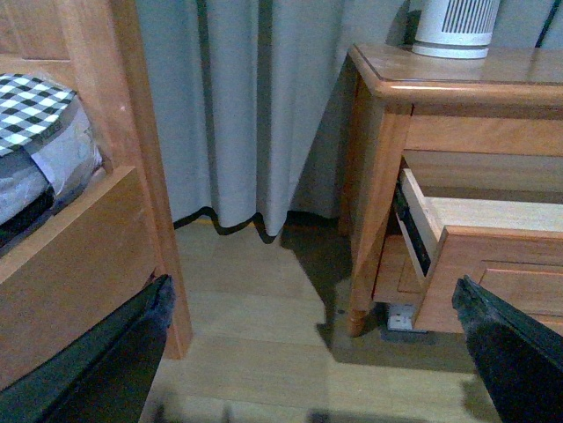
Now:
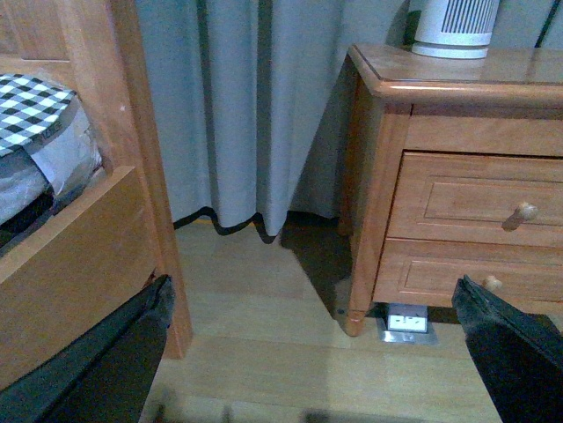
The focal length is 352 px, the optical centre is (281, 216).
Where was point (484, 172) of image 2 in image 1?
[484, 172]
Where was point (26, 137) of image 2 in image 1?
[26, 137]
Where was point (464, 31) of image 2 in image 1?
[464, 31]
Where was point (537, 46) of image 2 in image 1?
[537, 46]
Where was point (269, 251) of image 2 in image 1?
[269, 251]
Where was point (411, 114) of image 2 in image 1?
[411, 114]
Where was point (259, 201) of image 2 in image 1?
[260, 201]
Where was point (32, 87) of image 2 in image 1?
[32, 87]
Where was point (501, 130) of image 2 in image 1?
[502, 131]
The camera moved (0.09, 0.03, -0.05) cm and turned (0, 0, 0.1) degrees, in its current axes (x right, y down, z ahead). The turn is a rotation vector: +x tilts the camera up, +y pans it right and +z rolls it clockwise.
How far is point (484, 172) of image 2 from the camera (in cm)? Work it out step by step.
Match in image 1: (484, 172)
Lens distortion: small
Corrected for the turn = (484, 172) rotated by (0, 0, -0.1) degrees = (484, 172)
Parallax in x = 484 − 484 = 0 px, too small to triangulate
Depth ≈ 49.2 cm
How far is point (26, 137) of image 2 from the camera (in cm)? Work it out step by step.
Match in image 1: (26, 137)
Lens distortion: small
Corrected for the turn = (26, 137) rotated by (0, 0, -0.1) degrees = (26, 137)
Parallax in x = 26 − 26 = 0 px, too small to triangulate
Depth ≈ 30.6 cm
